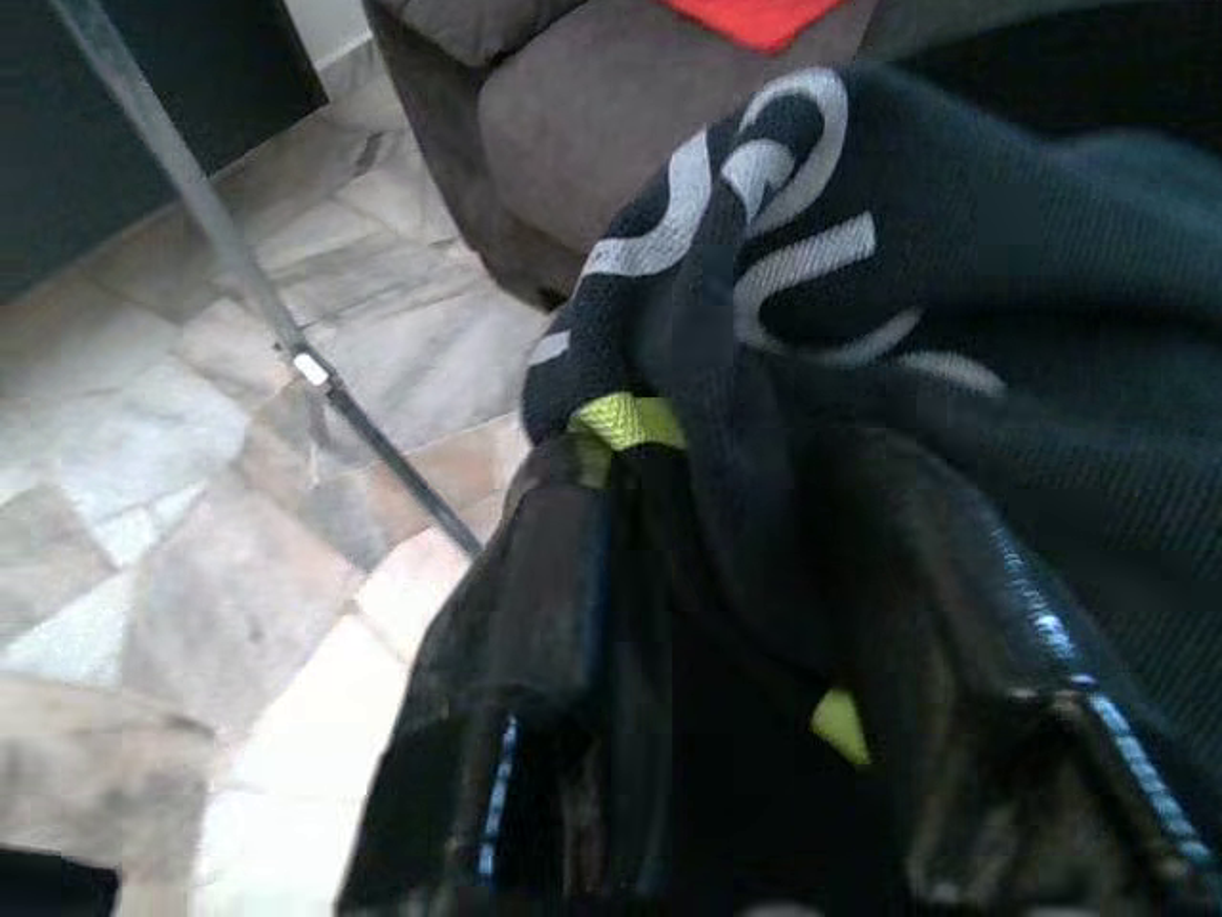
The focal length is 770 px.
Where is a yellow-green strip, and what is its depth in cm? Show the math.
Pixel: (631, 423)
Edges: (569, 423), (676, 420)
Span in the image = √((676 − 569)² + (423 − 420)²) = 107 px
Real span ≈ 1.2 cm
Depth = focal length × real span ÷ span in the image = 770 × 1.2 ÷ 107 = 8.6 cm
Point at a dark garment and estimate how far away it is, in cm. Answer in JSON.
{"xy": [917, 289], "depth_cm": 10.1}
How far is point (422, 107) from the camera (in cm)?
98.2
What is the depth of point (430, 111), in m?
0.974
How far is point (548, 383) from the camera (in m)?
0.095
